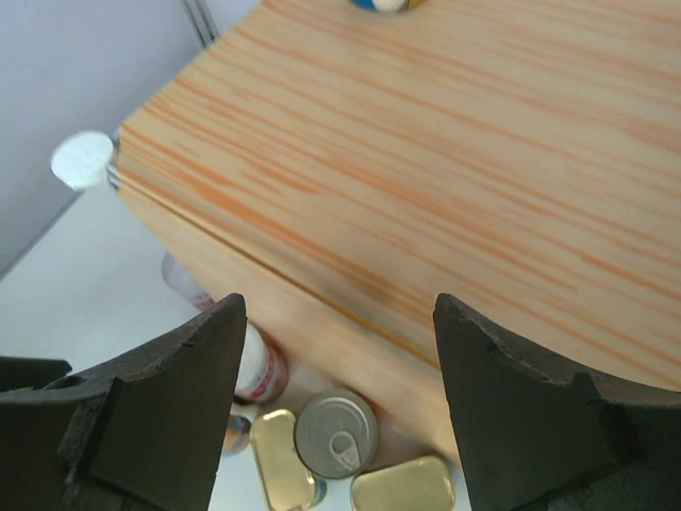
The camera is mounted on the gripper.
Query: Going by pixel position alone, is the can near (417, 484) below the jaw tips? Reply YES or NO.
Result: YES
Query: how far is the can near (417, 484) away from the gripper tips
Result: 317 millimetres
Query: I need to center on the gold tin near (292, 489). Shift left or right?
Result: left
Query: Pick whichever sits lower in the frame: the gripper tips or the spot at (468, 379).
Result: the spot at (468, 379)
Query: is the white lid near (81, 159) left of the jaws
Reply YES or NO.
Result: YES
